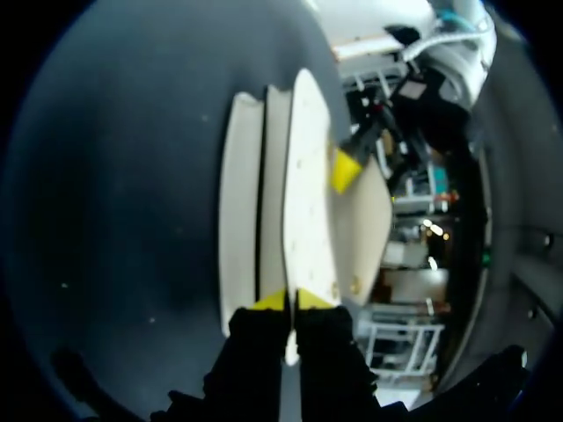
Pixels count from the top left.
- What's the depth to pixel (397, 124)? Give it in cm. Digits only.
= 15.7
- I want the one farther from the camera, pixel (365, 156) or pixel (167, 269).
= pixel (365, 156)
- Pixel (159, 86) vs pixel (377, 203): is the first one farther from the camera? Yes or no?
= no
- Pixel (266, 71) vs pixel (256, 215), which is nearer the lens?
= pixel (256, 215)
